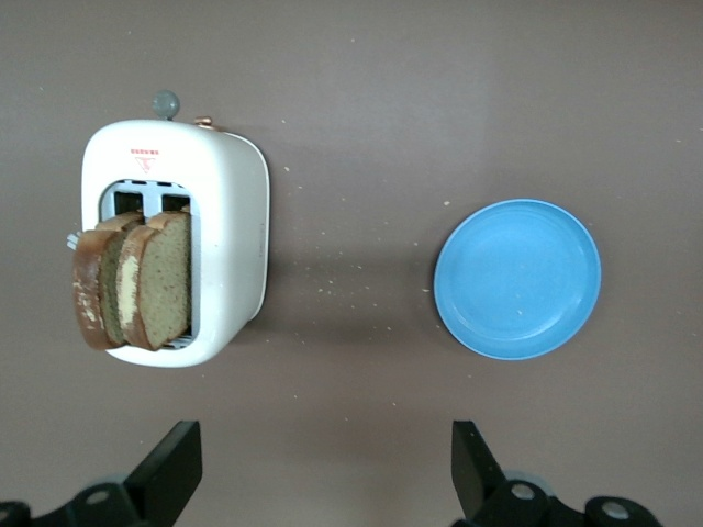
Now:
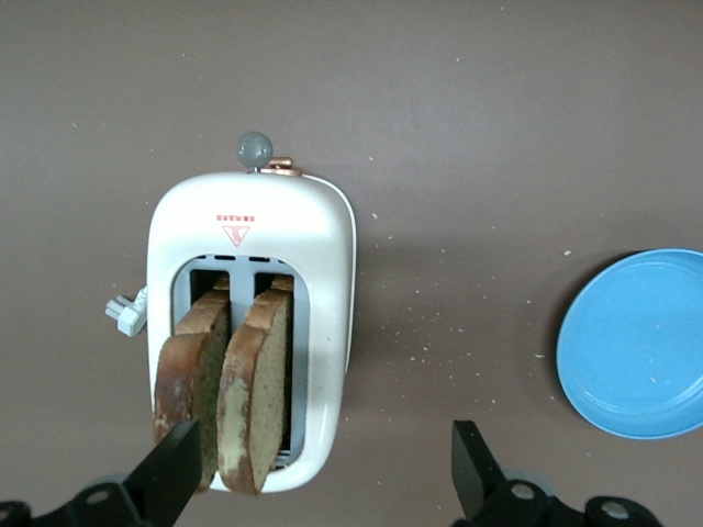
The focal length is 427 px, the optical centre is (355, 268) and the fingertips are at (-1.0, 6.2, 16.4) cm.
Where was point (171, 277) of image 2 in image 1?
[99, 196]
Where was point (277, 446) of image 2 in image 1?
[179, 328]
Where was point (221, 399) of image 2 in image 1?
[119, 269]
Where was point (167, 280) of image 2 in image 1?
[96, 199]
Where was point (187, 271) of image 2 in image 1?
[111, 193]
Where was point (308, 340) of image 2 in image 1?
[200, 246]
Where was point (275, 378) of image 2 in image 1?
[172, 271]
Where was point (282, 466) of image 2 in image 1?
[184, 345]
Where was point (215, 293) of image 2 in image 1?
[135, 212]
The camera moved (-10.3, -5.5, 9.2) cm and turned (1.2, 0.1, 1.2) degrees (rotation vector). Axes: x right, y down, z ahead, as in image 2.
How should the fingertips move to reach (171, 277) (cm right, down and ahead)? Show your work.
Same point in image 1: (99, 196)
Lens distortion: small
With the camera's turn undone = (99, 196) rotated by (-1.2, -0.1, -1.2) degrees = (97, 210)
Disparity in x = 97 - 171 = -74 px
Pixels from centre = 97 - 355 = -258 px
Depth = (focal length · move right - pixels from centre · move ahead) / disparity = (427 · (-10.3) - (-258) · 9.2) / (-74) = (-4398.1 - (-2373.6)) / (-74) = -2024.5 / (-74) = 27.4 cm
Right of the camera = (x - centre x) · depth / focal length = (171 - 355) · 27.4 / 427 = -11.8 cm
Down from the camera = (y - centre y) · depth / focal length = (277 - 268) · 27.4 / 427 = 0.6 cm
From the fingertips = (right, down, depth) - fingertips = (-11.8, 0.6, 27.4) - (-1.0, 6.2, 16.4) = (-10.8, -5.6, 11.0) cm
Would the fingertips close on that exact spot? no
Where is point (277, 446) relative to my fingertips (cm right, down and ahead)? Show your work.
Same point in image 1: (179, 328)
Lens distortion: small
With the camera's turn undone = (179, 328) rotated by (-1.2, -0.1, -1.2) degrees = (179, 341)
Disparity in y = 341 - 446 = -105 px
Pixels from centre = 341 - 268 = 73 px
Depth = (focal length · move down - pixels from centre · move ahead) / disparity = (427 · (-5.5) - 73 · 9.2) / (-105) = (-2348.5 - 671.6) / (-105) = -3020.1 / (-105) = 28.8 cm
Right of the camera = (x - centre x) · depth / focal length = (277 - 355) · 28.8 / 427 = -5.3 cm
Down from the camera = (y - centre y) · depth / focal length = (446 - 268) · 28.8 / 427 = 12.0 cm
From the fingertips = (right, down, depth) - fingertips = (-5.3, 12.0, 28.8) - (-1.0, 6.2, 16.4) = (-4.3, 5.8, 12.4) cm
Would the fingertips close on that exact spot? no
